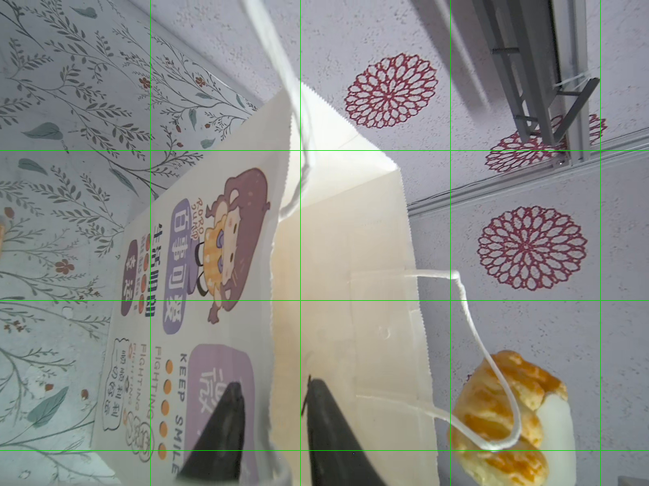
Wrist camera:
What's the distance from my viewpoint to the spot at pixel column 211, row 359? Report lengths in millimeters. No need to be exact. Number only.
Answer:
133
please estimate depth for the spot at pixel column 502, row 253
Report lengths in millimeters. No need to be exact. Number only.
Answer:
829
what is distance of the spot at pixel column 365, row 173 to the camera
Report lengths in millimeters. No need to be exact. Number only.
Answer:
203
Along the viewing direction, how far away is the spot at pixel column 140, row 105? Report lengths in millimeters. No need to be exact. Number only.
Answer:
325
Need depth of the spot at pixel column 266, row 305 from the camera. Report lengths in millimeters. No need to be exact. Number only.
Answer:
104
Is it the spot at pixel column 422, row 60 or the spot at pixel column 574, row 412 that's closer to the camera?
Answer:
spot at pixel column 422, row 60
